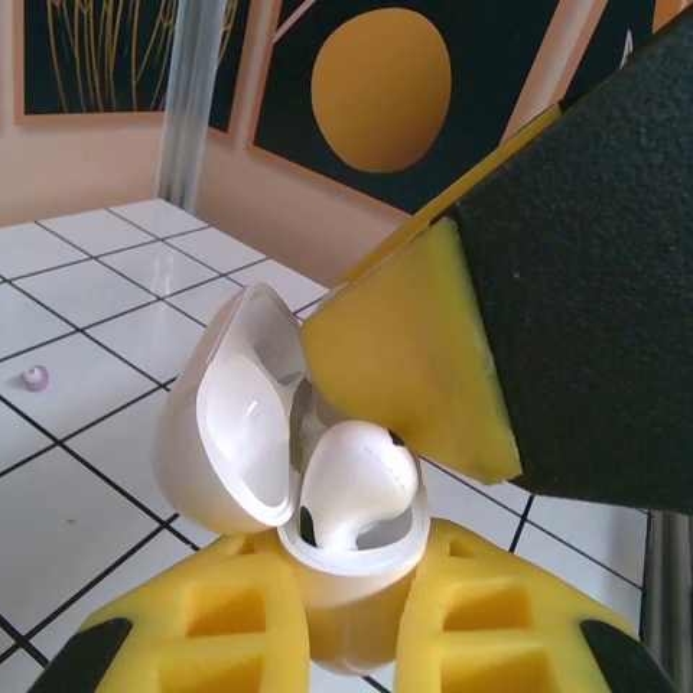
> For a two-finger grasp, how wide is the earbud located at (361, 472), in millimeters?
15 mm.
